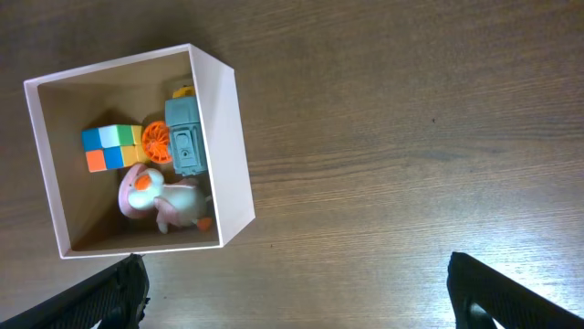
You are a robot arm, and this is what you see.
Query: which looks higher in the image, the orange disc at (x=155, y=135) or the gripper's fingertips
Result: the orange disc at (x=155, y=135)
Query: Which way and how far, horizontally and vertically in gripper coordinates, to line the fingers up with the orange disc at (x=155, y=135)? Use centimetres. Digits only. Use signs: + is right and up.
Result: (-16.4, -4.6)
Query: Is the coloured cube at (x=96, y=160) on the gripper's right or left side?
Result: left
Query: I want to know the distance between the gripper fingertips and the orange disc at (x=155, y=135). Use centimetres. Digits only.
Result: 31.5
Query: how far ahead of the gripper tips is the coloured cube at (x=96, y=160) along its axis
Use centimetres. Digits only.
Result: 24.4
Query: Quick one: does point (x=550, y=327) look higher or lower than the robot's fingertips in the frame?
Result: lower
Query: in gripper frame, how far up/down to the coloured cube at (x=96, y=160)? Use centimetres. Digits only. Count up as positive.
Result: -6.9
